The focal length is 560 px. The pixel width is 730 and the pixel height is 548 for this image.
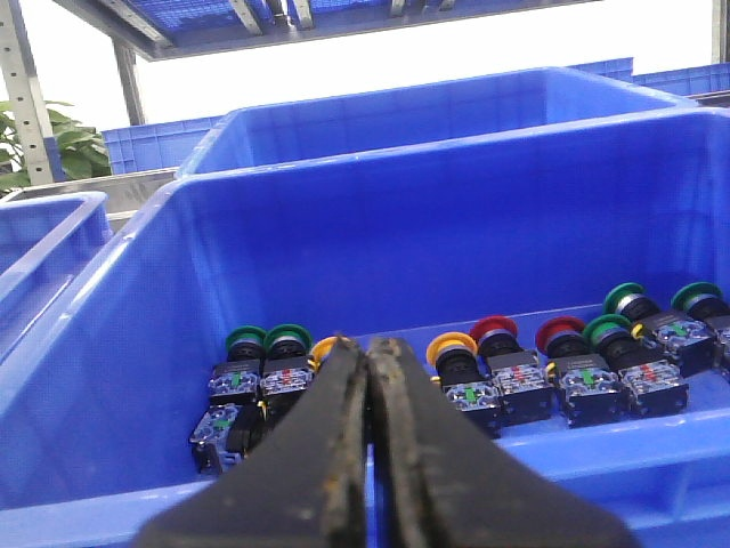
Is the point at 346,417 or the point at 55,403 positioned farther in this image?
the point at 55,403

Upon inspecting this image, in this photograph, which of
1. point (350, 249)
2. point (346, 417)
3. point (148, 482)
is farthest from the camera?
point (350, 249)

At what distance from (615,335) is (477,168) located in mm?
155

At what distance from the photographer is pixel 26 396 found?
20.6cm

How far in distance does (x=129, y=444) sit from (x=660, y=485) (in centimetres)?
23.2

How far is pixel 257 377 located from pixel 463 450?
34.9 cm

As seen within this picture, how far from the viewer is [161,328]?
0.34 meters

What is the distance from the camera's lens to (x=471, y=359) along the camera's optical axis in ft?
1.31

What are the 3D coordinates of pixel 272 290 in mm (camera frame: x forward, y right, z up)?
(458, -77, -34)

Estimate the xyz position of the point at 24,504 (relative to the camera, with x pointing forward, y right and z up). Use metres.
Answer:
(0.195, -0.118, -0.088)

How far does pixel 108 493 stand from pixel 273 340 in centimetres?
19.8

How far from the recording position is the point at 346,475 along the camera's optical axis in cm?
7.1

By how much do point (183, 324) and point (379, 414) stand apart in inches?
12.03

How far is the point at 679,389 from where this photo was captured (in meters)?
0.35

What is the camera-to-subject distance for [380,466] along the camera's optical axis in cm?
9.3

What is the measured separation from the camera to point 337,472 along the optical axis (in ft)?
0.22

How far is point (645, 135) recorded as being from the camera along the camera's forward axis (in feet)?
1.41

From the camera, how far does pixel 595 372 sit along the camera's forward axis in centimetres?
36.9

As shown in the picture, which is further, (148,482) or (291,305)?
(291,305)

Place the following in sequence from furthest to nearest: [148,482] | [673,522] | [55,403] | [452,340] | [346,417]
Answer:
[452,340] → [148,482] → [55,403] → [673,522] → [346,417]

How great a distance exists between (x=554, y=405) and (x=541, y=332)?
5.5 cm

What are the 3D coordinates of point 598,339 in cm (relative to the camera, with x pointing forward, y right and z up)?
(40.2, 16.6, -6.5)
